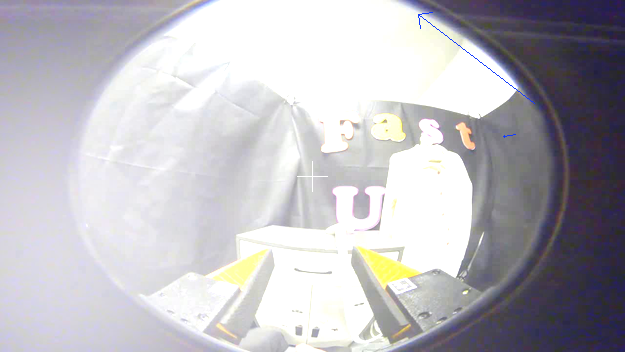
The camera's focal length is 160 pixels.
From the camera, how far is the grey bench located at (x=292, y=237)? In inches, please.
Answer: About 20.3 inches
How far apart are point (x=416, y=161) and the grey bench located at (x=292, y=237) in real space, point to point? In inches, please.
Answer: About 23.0 inches
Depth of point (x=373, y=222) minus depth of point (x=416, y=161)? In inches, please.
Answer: About 11.8 inches
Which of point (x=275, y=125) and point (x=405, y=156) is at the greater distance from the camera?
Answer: Point (x=275, y=125)
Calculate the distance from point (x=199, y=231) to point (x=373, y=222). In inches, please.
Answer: About 34.2 inches
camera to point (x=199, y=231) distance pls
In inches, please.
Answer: About 17.5 inches
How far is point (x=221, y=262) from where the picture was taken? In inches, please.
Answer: About 19.7 inches
